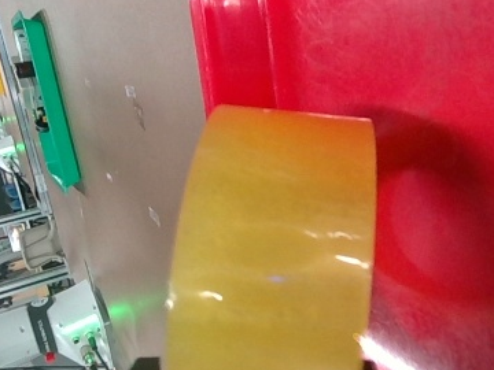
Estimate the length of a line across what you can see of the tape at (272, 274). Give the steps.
Real span ~ 4.6 cm
Edges: (172, 266), (371, 291)
Span in pixels = sqrt((371 - 172)**2 + (291 - 266)**2) = 201 px
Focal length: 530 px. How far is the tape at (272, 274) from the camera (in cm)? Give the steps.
Distance from the camera = focal length * real span / span in pixels = 530 * 4.6 / 201 = 12.1 cm
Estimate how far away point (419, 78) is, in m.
0.175
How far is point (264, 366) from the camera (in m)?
0.121
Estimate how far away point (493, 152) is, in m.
0.156
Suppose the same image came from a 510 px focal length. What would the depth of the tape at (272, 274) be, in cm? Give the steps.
Distance from the camera = focal length * real span / span in pixels = 510 * 4.6 / 201 = 11.7 cm
